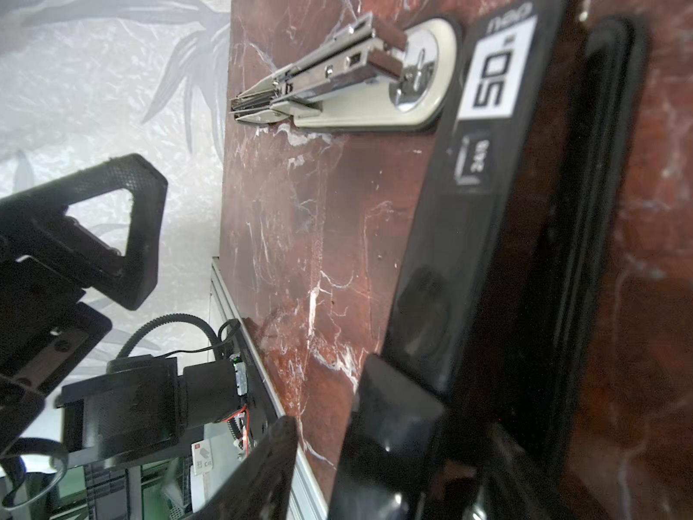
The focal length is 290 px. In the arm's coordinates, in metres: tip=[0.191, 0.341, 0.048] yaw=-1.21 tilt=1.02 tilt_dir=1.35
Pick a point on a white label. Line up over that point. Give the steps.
White label: pixel (501, 51)
Where the gripper would land: (457, 397)
Offset right in the picture ≈ 0.040 m
Offset up in the picture ≈ 0.095 m
Picture right, in the arm's axes = (cos(yaw), sin(yaw)) = (cos(-1.21), sin(-1.21)) = (0.353, -0.936)
Picture up, in the arm's axes = (-sin(yaw), cos(yaw)) = (0.936, 0.353)
Move = offset right · picture right + offset up · picture up = 0.040 · (0.353, -0.936) + 0.095 · (0.936, 0.353) = (0.103, -0.004) m
Target = tip + move = (0.191, 0.341) + (0.103, -0.004) = (0.294, 0.337) m
Length of the move = √(0.103² + (-0.004)²) = 0.103 m
Lined up before the move (within 0.02 m)? 0.103 ≥ 0.02, so no
